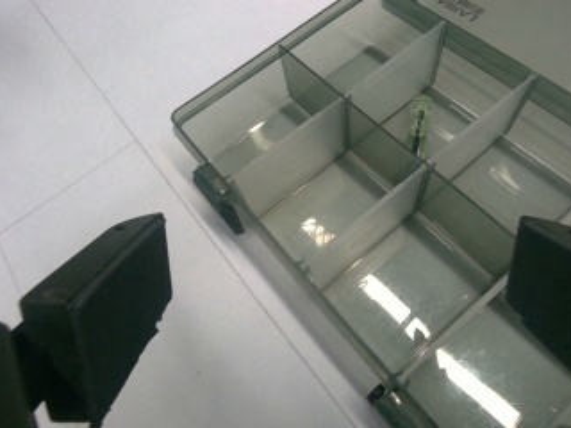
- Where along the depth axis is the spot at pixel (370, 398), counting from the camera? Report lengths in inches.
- 5.1 in
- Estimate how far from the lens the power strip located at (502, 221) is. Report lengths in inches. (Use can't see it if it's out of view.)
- can't see it
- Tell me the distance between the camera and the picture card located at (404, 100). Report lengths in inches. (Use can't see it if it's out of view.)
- can't see it
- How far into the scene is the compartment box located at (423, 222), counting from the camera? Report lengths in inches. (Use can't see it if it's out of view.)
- 7.0 in
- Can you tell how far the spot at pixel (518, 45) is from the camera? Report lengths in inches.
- 8.4 in
